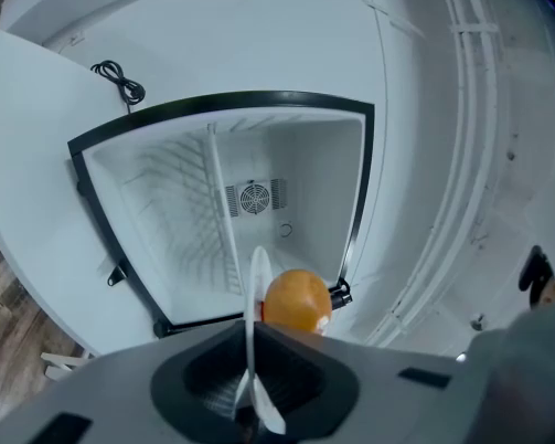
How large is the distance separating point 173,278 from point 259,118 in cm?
39.3

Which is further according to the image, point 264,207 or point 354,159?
point 264,207

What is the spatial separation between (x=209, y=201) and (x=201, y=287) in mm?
226

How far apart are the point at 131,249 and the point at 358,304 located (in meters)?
2.397

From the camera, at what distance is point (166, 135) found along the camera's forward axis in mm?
199

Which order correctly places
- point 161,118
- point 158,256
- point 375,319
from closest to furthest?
1. point 161,118
2. point 158,256
3. point 375,319

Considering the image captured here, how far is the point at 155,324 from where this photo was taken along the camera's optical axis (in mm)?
265

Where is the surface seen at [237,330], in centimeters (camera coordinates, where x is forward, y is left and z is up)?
(8.4, 2.2, -6.5)

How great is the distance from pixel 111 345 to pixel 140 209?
0.799 feet

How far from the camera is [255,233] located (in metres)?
0.495

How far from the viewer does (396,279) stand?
1.945 m

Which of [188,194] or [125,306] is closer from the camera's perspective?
[125,306]

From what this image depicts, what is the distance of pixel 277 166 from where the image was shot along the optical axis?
43.3cm

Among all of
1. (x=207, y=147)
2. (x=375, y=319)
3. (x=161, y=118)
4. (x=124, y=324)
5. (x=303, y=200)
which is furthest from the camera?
(x=375, y=319)

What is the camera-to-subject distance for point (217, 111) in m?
0.173

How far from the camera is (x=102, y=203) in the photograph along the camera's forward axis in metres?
0.154

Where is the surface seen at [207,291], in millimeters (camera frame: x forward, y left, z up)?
(367, 171, -171)

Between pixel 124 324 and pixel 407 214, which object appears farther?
pixel 407 214

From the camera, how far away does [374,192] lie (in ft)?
3.912

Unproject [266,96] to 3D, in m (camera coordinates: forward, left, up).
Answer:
(0.185, 0.009, 0.156)

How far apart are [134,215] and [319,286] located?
30.7 centimetres

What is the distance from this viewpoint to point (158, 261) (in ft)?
0.940

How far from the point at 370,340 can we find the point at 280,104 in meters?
3.045
